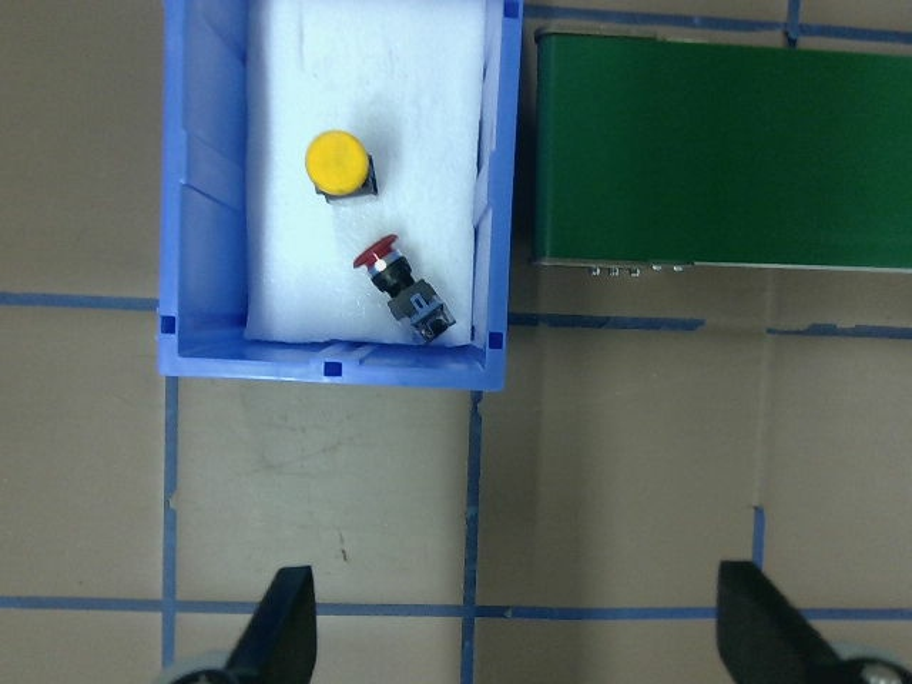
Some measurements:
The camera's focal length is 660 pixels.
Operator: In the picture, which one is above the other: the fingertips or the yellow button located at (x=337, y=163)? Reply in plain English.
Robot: In the picture, the yellow button located at (x=337, y=163) is above the fingertips.
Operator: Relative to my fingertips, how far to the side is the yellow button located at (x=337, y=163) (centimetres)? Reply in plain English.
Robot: In the left-right direction, the yellow button located at (x=337, y=163) is displaced from the claw by 9.0 centimetres to the left.
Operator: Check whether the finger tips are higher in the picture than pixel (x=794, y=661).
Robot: Yes.
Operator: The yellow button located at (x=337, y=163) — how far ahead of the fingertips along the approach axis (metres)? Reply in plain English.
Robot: The forward offset of the yellow button located at (x=337, y=163) from the gripper's fingertips along the gripper's pointing direction is 0.265 metres.
